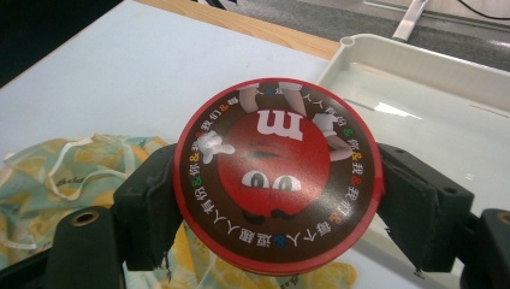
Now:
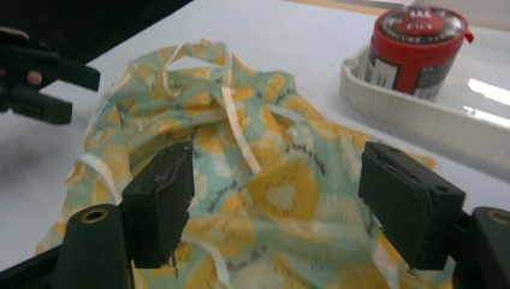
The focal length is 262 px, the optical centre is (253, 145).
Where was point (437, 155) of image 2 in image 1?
[360, 253]
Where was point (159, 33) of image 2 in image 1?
[61, 68]
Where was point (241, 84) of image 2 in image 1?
hidden
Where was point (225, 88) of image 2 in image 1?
hidden
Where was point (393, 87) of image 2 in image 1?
hidden
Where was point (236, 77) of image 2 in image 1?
hidden
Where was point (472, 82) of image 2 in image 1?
hidden
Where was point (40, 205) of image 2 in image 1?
out of view
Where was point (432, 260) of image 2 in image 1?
on the gripper
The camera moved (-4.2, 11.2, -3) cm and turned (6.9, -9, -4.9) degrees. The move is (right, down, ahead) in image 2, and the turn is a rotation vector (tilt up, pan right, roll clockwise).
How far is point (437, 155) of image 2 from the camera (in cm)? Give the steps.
Same point in image 1: (360, 253)
Lens distortion: small
Without the rotation = (360, 253) rotated by (-6.9, 9, 4.9) degrees = (408, 315)
Disparity in y = 315 - 155 = 160 px
Pixels from centre = 315 - 145 = 170 px
Depth = (focal length * move down - pixels from centre * move ahead) / disparity = (262 * 11.2 - 170 * (-3)) / 160 = (2934.4 - (-510)) / 160 = 3444.4 / 160 = 21.5 cm
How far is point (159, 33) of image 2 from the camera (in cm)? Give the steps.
Same point in image 1: (61, 68)
Lens distortion: small
Without the rotation = (61, 68) rotated by (-6.9, 9, 4.9) degrees = (127, 94)
Disparity in y = 94 - 33 = 61 px
Pixels from centre = 94 - 145 = -51 px
Depth = (focal length * move down - pixels from centre * move ahead) / disparity = (262 * 11.2 - (-51) * (-3)) / 61 = (2934.4 - 153) / 61 = 2781.4 / 61 = 45.6 cm
